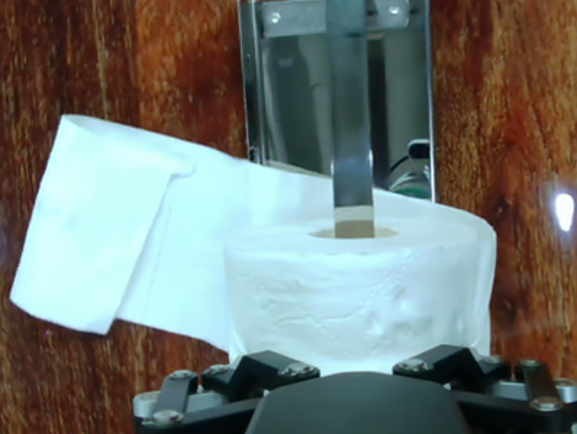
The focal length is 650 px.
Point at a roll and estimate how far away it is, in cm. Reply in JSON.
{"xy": [347, 304], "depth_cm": 21.9}
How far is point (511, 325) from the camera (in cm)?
37.1
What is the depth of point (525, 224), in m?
0.369
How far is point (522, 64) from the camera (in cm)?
36.5
